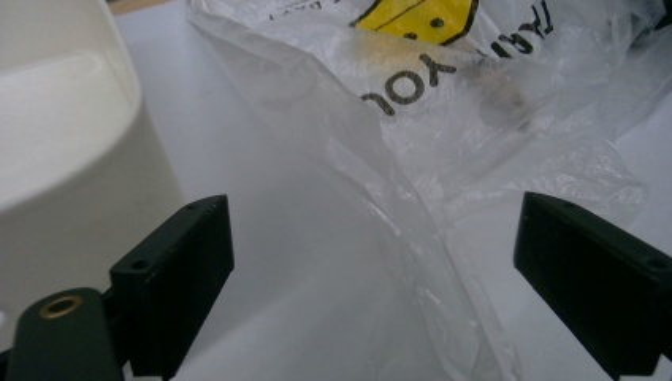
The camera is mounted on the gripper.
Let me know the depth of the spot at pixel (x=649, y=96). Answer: About 256 mm from the camera.
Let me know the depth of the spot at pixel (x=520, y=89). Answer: About 262 mm from the camera.
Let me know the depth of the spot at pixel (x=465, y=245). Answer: About 179 mm from the camera.
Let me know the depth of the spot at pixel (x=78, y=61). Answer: About 283 mm from the camera.
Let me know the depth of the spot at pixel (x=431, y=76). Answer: About 271 mm from the camera.
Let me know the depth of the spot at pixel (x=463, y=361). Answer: About 146 mm from the camera.
